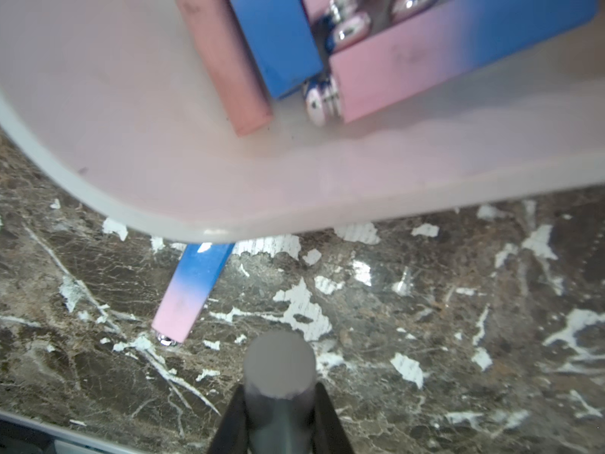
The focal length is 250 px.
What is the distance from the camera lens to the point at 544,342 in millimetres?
144

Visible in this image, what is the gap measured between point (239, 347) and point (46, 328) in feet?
0.462

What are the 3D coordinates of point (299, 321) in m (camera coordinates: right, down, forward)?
(-0.003, 0.051, 0.147)

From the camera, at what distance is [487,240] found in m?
0.126

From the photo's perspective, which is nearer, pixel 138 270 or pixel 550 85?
pixel 550 85

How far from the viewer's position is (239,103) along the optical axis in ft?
0.306

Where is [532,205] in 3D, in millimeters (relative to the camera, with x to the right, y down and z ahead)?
(97, -8, 119)

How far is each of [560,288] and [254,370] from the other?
0.482 feet

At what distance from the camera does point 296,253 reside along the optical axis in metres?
0.131

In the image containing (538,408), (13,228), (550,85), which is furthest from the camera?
(538,408)

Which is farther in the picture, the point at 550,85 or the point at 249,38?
the point at 550,85

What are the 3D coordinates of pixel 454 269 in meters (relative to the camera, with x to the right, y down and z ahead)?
(0.073, 0.019, 0.131)

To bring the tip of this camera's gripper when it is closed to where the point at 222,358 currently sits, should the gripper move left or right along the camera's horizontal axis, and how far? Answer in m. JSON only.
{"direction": "left", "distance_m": 0.043}

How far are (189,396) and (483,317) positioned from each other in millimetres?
192

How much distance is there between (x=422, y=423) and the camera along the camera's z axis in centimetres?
17.2

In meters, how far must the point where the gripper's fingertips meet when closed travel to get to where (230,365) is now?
0.086

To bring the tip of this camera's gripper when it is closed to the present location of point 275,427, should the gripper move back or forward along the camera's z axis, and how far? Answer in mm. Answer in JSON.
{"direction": "back", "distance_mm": 23}

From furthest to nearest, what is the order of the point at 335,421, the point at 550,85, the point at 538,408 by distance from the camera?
the point at 538,408 → the point at 550,85 → the point at 335,421

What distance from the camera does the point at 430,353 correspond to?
15.1 cm

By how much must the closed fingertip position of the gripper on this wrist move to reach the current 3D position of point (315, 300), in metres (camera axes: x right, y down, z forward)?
(0.016, -0.013, 0.047)

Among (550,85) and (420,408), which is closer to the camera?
(550,85)

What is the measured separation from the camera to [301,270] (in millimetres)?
135

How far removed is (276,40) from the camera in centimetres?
8.1

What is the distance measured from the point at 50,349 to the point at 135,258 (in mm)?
117

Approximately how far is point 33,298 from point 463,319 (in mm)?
264

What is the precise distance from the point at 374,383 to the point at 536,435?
0.101 m

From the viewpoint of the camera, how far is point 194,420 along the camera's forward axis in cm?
18.6
